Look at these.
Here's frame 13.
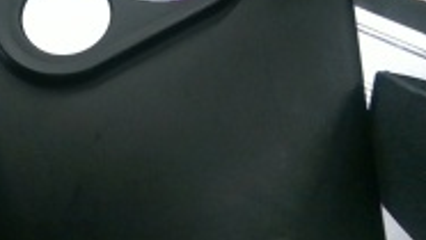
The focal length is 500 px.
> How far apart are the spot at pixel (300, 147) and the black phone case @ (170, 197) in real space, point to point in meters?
0.024 m
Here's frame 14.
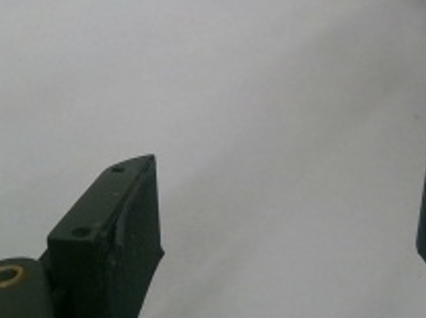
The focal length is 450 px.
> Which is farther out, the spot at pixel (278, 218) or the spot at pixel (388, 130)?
the spot at pixel (388, 130)
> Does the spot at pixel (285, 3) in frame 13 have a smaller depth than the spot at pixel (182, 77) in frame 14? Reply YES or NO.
YES
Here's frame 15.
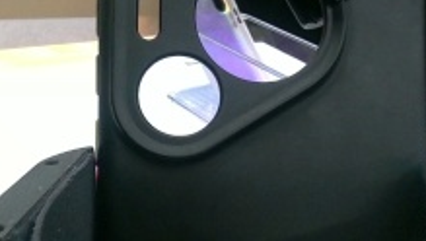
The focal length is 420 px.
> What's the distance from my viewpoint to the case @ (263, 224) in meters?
0.084 m
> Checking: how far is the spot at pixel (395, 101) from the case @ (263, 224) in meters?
0.040 m
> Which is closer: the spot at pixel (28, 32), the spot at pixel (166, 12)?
the spot at pixel (166, 12)
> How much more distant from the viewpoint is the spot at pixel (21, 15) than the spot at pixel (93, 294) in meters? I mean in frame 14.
0.142 m
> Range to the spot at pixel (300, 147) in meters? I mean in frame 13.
0.091 m
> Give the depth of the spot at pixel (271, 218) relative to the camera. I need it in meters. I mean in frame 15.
0.084 m
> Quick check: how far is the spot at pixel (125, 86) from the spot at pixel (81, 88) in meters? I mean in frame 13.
0.008 m
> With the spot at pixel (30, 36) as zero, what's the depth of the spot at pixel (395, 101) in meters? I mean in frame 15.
-1.491 m
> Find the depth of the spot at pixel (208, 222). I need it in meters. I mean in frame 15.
0.084 m
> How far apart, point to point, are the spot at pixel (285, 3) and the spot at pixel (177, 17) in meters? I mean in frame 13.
0.021 m
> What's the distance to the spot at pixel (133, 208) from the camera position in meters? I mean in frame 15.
0.085 m
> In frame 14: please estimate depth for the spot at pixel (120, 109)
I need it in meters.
0.199 m
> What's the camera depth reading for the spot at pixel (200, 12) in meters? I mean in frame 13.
0.092 m
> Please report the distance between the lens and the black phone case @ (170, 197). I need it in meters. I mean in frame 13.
0.084 m
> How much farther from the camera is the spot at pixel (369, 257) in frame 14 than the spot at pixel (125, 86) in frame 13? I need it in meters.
0.102 m
